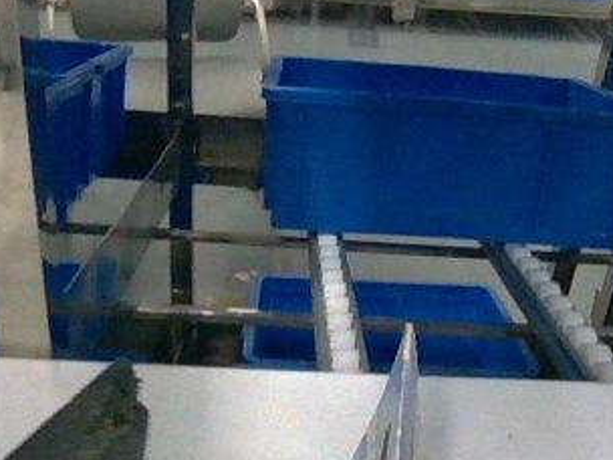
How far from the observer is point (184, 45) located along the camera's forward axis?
3.573 feet

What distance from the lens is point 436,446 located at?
48.6 centimetres

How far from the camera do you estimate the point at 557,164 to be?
908 millimetres

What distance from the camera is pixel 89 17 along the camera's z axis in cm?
168.5

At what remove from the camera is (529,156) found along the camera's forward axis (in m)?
0.902

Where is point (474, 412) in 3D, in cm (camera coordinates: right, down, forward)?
(10.7, 11.5, 51.5)

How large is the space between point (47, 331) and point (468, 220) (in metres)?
0.548

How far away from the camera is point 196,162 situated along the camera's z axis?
1.190m

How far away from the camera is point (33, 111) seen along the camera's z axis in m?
0.457

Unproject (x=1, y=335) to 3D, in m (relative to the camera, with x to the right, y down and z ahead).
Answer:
(-0.193, 0.067, 0.519)

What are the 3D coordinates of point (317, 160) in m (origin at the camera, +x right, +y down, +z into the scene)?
(0.013, -0.078, 0.895)

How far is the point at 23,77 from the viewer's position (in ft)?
1.437

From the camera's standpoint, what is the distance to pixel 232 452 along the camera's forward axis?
0.472 metres
